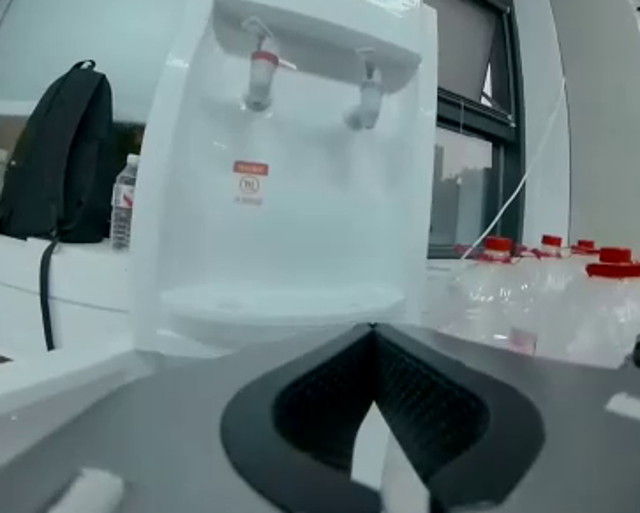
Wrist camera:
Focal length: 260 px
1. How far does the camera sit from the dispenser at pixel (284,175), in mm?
266 millimetres
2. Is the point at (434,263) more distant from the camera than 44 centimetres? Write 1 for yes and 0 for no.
1
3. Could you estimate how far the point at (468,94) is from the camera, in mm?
1071 millimetres
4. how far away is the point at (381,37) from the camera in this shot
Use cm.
22.5 centimetres
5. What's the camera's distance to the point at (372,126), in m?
0.237 metres
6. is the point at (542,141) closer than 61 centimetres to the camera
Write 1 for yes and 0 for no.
0
